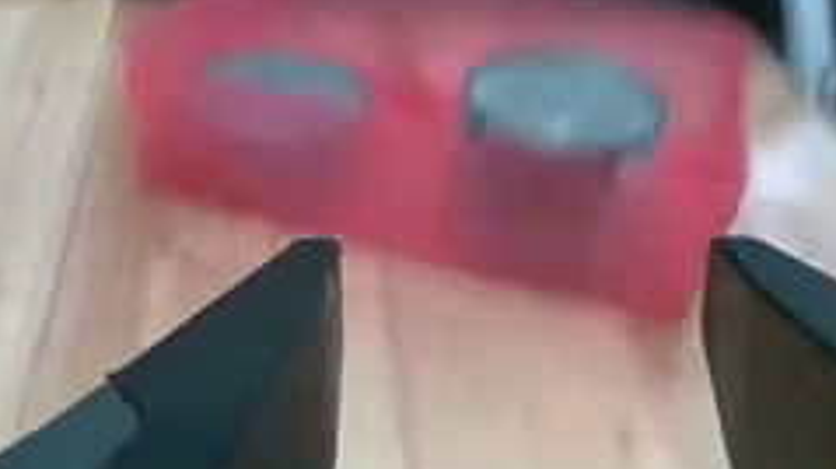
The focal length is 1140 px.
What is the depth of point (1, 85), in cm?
55.5
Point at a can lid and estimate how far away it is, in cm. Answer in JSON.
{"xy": [564, 103], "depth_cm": 46.6}
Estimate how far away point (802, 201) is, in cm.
55.7
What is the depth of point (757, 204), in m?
0.552
